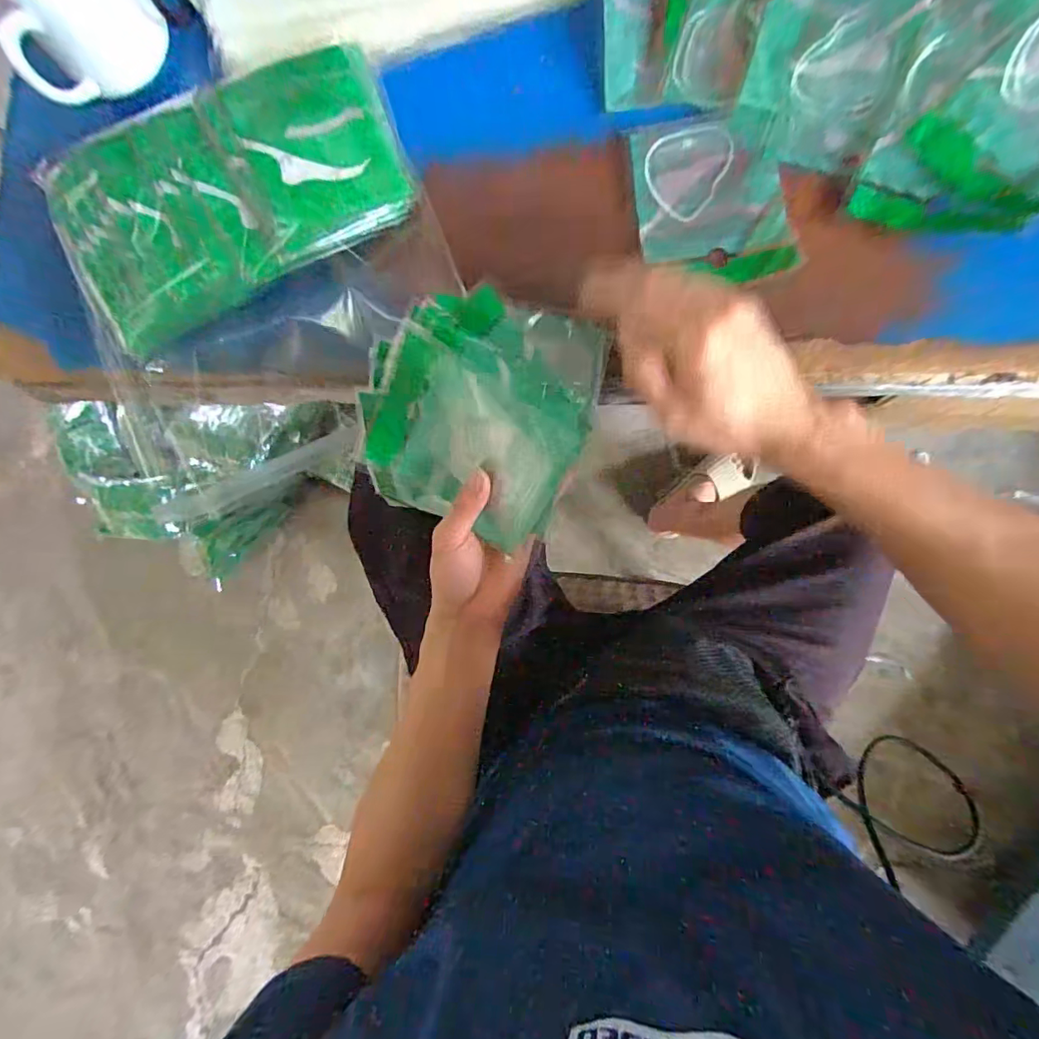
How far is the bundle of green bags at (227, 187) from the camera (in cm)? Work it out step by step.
Edge pixels: (73, 272), (388, 116)
True span ~ 27.2 cm
Span in pixels = sqrt((388 - 73)**2 + (272 - 116)**2) = 352 px
Focal length ~ 490 px
Depth = focal length * true span / span in pixels = 490 * 27.2 / 352 = 37.9 cm
